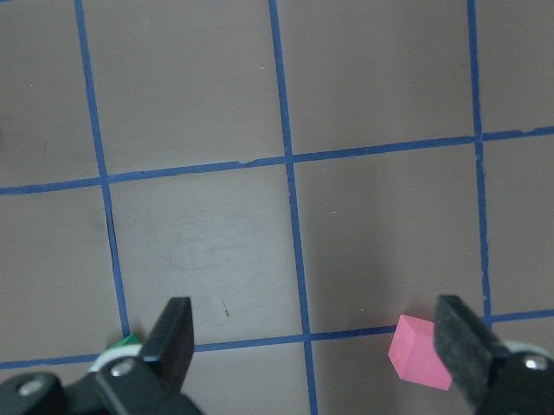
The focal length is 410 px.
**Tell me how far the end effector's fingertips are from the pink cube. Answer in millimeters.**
369

